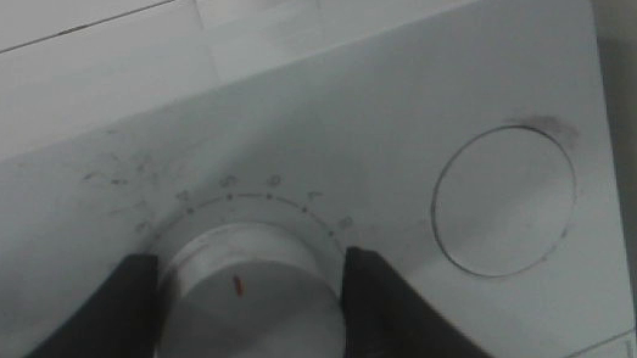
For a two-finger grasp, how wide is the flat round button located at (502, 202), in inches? 1.4 inches
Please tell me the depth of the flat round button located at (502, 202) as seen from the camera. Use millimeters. 135 millimeters
